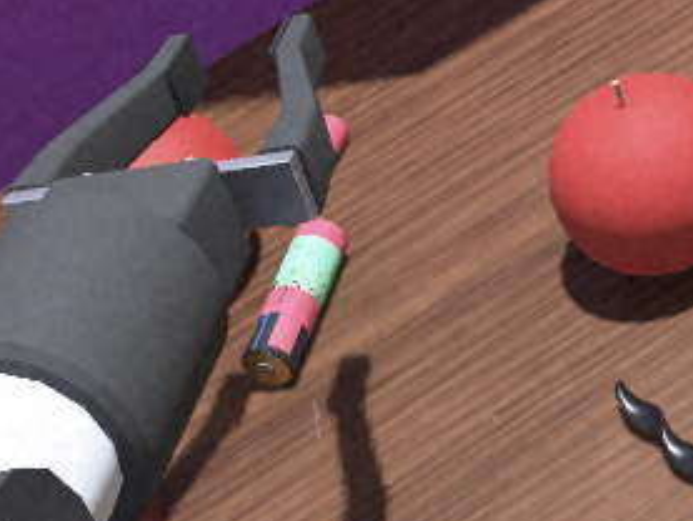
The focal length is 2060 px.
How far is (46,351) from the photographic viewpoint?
0.52 m

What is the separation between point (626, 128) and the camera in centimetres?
71.6

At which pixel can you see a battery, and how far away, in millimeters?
(293, 301), 795 millimeters

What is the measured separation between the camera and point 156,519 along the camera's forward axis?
2.499 ft

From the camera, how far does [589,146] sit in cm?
72.2

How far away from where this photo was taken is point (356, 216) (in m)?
0.85

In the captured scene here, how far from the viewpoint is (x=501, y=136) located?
850 millimetres
